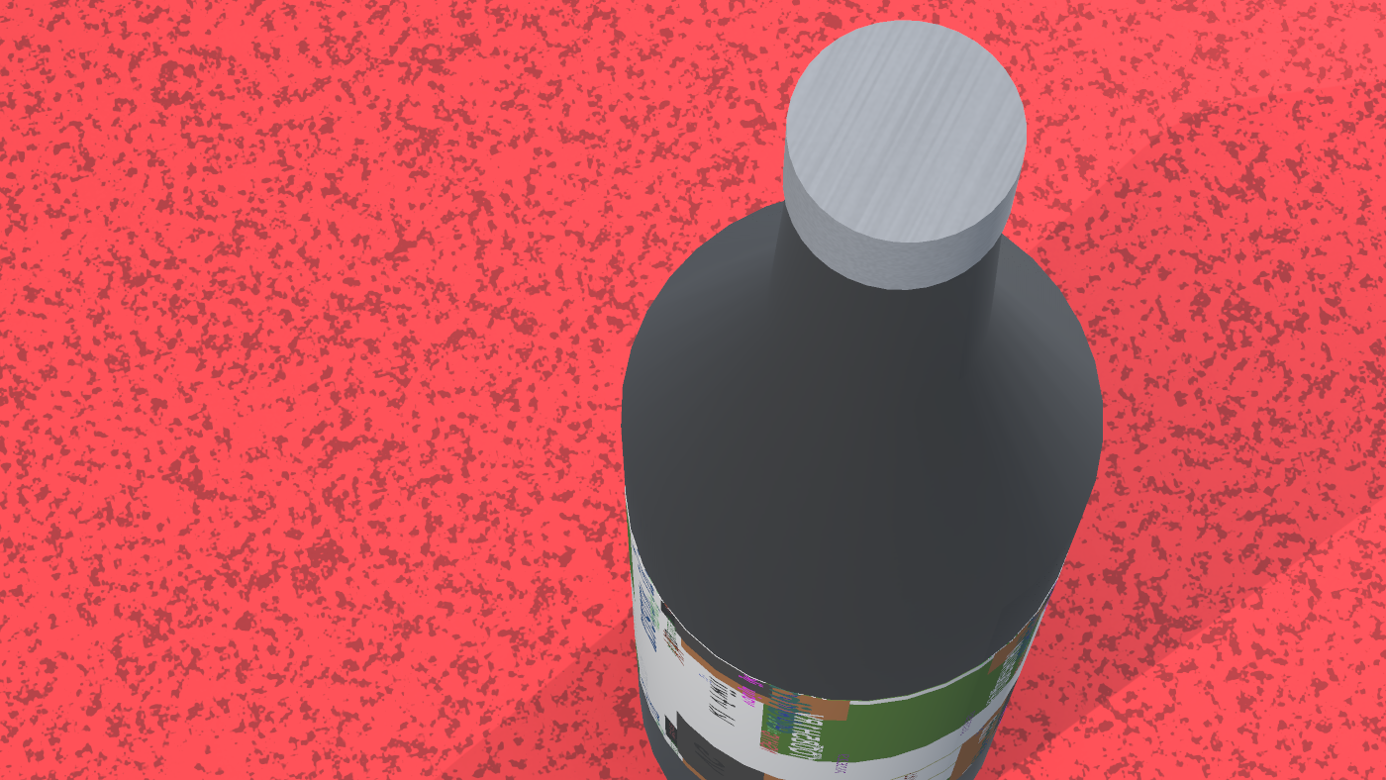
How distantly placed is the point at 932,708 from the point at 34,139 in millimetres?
279

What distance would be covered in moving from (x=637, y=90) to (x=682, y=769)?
0.537ft

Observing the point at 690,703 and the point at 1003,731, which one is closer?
the point at 690,703

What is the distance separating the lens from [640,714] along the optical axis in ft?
2.289

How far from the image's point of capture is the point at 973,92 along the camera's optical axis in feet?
1.363

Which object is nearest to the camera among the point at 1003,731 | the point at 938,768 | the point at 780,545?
the point at 780,545

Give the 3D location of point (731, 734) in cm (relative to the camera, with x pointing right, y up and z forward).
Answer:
(0.7, -6.2, 59.6)

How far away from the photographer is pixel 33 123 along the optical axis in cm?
74.0

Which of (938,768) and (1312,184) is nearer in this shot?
(938,768)

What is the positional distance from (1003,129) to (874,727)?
17.6cm

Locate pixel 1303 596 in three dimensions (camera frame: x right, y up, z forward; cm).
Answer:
(13.0, -4.4, 70.6)

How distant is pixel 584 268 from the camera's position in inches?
28.70

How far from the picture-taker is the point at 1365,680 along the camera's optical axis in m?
0.700

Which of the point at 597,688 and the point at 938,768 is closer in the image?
the point at 938,768

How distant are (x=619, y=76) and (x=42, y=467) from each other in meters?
0.154

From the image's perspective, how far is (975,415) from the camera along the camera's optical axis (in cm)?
47.9

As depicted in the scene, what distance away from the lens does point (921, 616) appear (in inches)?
19.94

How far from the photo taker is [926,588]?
50.2 centimetres

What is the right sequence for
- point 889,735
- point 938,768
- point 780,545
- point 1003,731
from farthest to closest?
point 1003,731, point 938,768, point 889,735, point 780,545

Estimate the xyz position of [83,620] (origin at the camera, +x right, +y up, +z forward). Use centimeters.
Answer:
(-12.9, -4.9, 70.4)

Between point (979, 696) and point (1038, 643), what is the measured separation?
128 millimetres

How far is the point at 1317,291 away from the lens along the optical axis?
72.7 centimetres

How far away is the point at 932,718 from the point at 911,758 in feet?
0.102
